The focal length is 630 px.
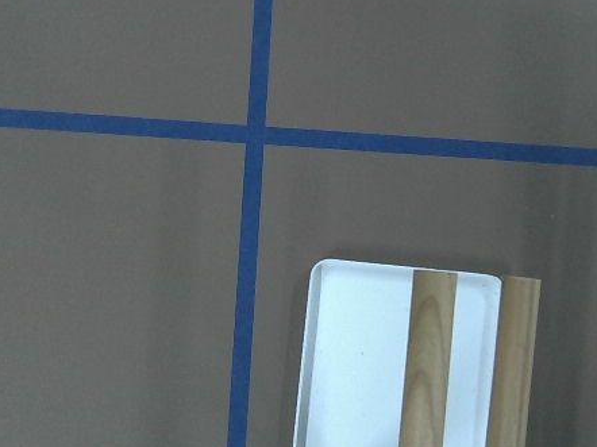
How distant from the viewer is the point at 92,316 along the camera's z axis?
33.9 centimetres

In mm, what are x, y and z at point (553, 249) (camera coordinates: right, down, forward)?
(142, 14, 347)

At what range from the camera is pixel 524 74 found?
35.0 centimetres

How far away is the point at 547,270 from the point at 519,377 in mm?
127

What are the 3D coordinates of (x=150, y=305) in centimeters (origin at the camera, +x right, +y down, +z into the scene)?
(-7.9, 4.4, 34.0)

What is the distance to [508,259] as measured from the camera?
34.6 cm

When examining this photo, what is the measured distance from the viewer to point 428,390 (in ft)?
0.67

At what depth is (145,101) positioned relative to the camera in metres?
0.34

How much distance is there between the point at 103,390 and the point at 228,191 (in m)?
0.13

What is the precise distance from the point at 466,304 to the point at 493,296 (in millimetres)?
16

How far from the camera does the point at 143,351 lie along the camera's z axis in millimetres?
339

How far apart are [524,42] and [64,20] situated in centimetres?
25.4

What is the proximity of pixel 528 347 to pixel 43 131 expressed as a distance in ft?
0.87

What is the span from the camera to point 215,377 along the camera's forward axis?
1.113 ft

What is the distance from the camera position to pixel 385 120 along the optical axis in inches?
13.68

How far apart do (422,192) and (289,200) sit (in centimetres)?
7.3

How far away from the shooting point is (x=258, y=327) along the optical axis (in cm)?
34.1

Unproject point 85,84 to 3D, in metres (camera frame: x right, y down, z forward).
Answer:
(-0.115, -0.075, 0.344)
